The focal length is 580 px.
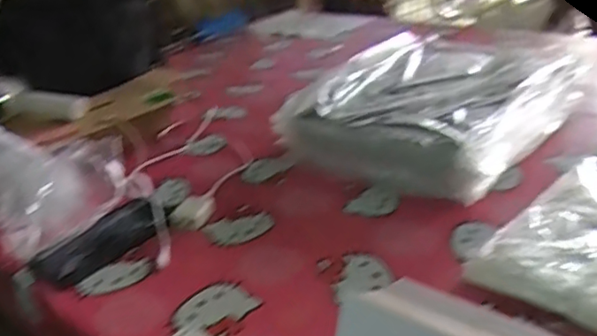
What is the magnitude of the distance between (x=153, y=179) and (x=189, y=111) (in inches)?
9.65

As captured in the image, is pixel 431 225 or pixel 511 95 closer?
pixel 431 225

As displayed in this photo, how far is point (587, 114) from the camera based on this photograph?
2.903 feet

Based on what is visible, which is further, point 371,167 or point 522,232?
point 371,167

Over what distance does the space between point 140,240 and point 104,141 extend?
159 millimetres

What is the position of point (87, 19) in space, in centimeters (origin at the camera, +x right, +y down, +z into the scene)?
(-36.6, -25.7, 99.1)

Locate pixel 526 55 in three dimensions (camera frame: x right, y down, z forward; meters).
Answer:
(0.332, -0.164, 0.848)

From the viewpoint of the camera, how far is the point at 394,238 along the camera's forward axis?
0.648m

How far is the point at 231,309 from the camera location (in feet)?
1.818

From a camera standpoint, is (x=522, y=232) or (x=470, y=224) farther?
(x=470, y=224)

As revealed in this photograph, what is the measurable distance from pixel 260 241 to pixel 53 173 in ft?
0.904

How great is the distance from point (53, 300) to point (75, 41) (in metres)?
0.574

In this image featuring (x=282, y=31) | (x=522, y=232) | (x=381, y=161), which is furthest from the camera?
(x=282, y=31)

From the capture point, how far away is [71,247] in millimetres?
654

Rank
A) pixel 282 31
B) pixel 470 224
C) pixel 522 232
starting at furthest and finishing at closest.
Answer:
pixel 282 31
pixel 470 224
pixel 522 232

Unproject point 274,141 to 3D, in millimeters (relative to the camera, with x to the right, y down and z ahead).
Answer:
(-37, -42, 894)

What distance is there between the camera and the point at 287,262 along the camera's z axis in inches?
24.16

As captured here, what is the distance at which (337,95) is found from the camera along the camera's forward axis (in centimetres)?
83.7

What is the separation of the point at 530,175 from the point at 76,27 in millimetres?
761

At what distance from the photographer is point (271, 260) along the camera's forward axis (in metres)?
0.622

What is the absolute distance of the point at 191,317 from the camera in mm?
549

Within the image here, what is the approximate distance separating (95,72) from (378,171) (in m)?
0.663

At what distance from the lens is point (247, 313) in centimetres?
54.9
